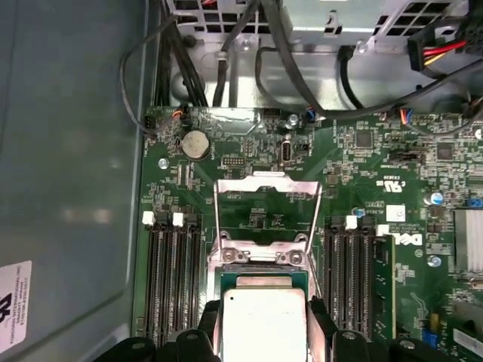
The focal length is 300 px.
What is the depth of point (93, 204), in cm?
16.2
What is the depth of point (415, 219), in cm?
21.1
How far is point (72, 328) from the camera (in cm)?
14.4
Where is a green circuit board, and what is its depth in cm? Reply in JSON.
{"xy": [378, 171], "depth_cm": 21.5}
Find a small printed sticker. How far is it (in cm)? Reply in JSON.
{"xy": [16, 274], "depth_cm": 10.9}
